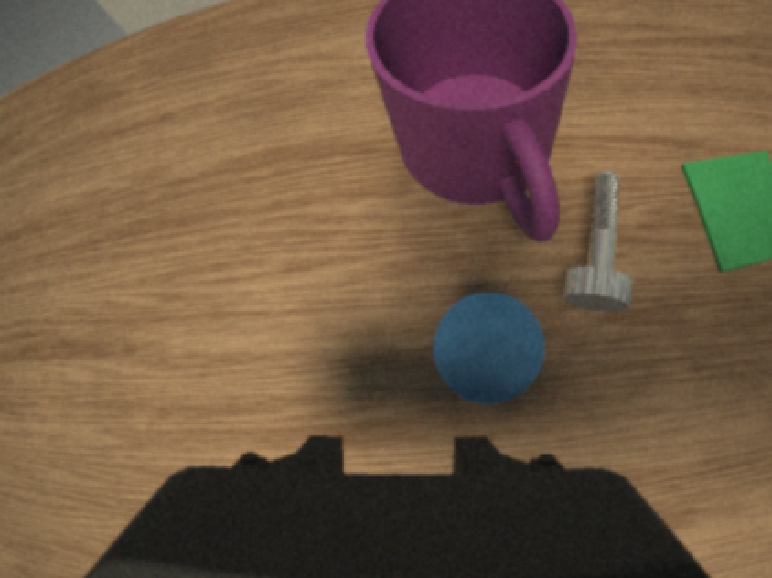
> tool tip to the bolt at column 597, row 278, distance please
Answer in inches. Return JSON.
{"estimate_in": 4.2}
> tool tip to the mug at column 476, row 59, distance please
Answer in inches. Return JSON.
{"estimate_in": 7.7}
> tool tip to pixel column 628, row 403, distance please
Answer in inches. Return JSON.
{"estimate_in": 4.6}
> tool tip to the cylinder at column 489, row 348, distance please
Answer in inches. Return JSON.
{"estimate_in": 1.8}
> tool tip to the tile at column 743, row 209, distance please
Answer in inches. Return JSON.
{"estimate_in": 8.1}
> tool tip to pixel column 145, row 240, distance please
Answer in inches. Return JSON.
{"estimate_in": 8.0}
